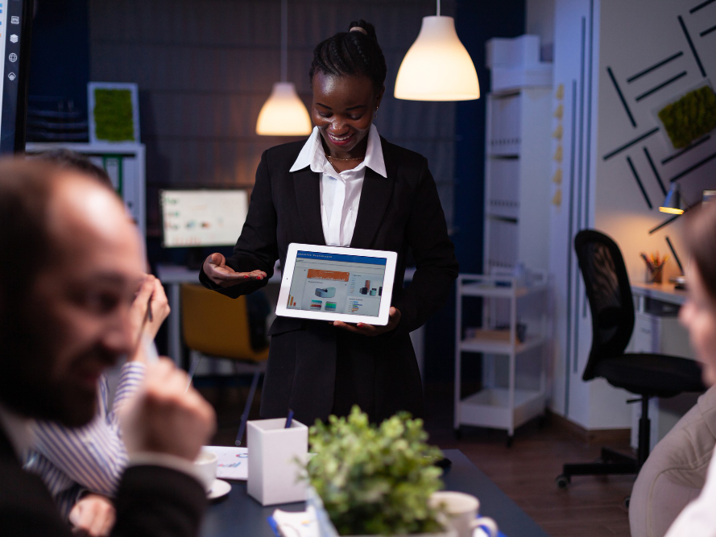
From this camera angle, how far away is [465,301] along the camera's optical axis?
5.24m

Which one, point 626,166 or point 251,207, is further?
point 626,166

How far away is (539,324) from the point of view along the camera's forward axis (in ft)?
14.8

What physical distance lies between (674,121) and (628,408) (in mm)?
1592

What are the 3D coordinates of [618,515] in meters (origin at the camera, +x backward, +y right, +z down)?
(-3.10, 1.10, 1.04)

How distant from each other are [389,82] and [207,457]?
4.14 metres

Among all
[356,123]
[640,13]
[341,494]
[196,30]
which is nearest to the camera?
[341,494]

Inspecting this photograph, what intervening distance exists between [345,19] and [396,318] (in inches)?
149

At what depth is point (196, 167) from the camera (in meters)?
4.89

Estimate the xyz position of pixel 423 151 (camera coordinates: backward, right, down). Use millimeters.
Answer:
(-5041, 449, -805)

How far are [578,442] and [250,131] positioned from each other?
2846 millimetres

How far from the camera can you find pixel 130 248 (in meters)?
0.64

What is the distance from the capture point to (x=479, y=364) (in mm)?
5293

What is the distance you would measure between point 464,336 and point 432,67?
2614 mm

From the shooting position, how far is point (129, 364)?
1.09 m

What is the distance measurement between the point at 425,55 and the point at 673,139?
5.89ft

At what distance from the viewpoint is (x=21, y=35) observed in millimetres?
1187

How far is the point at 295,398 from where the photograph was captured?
1618mm

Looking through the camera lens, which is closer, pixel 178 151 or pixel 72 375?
pixel 72 375

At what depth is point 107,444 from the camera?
1.02m

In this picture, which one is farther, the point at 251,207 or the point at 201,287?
the point at 201,287

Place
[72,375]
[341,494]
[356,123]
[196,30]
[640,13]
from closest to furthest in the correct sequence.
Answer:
[72,375] → [341,494] → [356,123] → [640,13] → [196,30]

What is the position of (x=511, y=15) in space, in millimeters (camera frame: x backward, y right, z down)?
(-5116, 1068, -1766)
